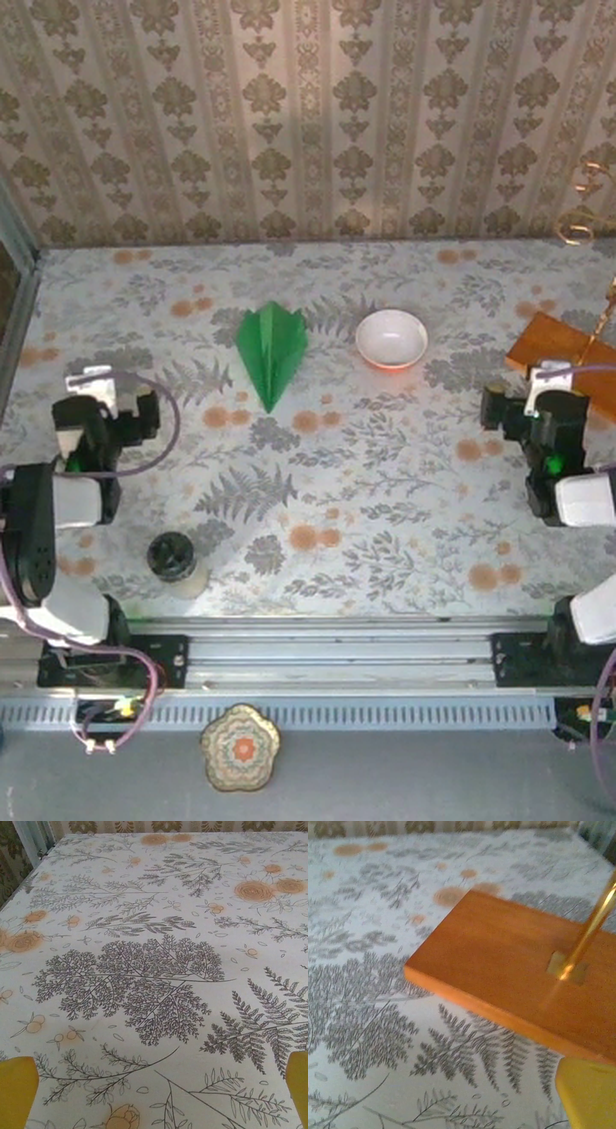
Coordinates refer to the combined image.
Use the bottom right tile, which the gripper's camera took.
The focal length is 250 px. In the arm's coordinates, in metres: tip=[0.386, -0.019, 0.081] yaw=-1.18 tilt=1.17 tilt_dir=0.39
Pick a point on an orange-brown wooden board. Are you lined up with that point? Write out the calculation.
Orange-brown wooden board: pixel (523, 970)
Spot straight below the gripper: (432, 1116)
Gap right in the image: about 0.070 m
Gap up in the image: about 0.091 m
Image right, in the arm's axes = (cos(yaw), sin(yaw)) = (cos(-1.18), sin(-1.18)) = (0.381, -0.925)
Image up, in the arm's axes = (-sin(yaw), cos(yaw)) = (0.925, 0.381)
Move = gap right * image right + gap up * image up = 0.070 * (0.381, -0.925) + 0.091 * (0.925, 0.381) = (0.111, -0.030) m
Target = tip + move = (0.386, -0.019) + (0.111, -0.030) = (0.497, -0.049) m
Length of the move = sqrt(0.111^2 + (-0.030)^2) = 0.115 m
Lined up (within 0.02 m)? 0.115 >= 0.02, so no
